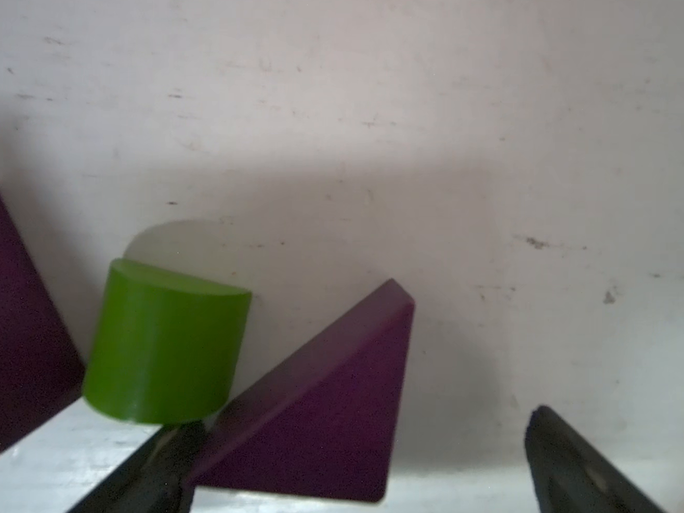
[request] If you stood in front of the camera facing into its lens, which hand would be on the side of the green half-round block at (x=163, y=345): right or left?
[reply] Right.
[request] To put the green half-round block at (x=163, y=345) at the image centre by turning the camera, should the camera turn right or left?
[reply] Left.
